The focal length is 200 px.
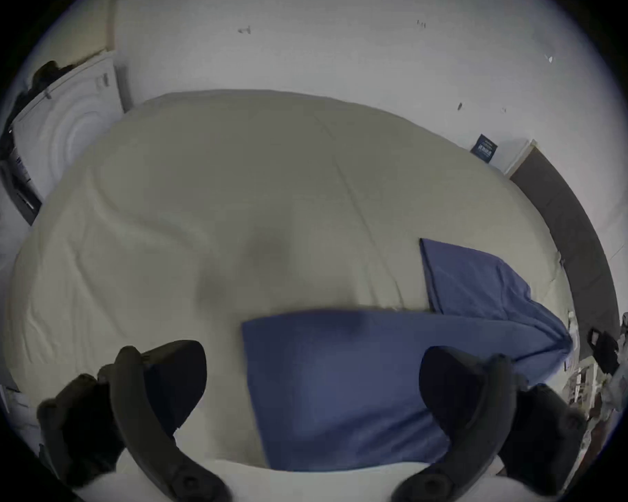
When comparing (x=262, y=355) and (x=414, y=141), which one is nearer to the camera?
(x=262, y=355)

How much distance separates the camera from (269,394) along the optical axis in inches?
5.30

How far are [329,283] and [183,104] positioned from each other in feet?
2.408

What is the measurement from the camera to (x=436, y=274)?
0.768 feet

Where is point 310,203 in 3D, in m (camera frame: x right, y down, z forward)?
(-0.004, -0.063, 0.255)

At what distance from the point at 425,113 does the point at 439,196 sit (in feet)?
2.197

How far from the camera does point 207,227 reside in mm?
207

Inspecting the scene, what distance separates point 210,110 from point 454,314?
2.298 feet

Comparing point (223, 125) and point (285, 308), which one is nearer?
point (285, 308)

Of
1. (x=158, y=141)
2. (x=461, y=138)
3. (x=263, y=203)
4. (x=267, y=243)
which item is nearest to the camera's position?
(x=267, y=243)

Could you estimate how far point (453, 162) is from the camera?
51.5 centimetres

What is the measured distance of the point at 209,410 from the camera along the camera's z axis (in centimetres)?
11.7

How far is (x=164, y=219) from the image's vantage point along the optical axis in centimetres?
20.1

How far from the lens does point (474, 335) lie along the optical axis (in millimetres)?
194

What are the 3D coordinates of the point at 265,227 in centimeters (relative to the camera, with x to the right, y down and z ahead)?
(-5.7, -2.8, 22.2)

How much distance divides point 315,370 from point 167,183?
0.317m

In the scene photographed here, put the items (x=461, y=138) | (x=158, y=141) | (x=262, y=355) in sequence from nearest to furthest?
(x=262, y=355), (x=158, y=141), (x=461, y=138)

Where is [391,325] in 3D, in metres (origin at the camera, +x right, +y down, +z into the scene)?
(0.083, 0.079, 0.188)

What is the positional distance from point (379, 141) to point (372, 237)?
1.084 ft

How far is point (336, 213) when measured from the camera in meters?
0.255

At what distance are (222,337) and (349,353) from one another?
119 mm

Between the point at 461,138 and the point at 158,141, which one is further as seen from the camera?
the point at 461,138

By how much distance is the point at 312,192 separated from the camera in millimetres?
268
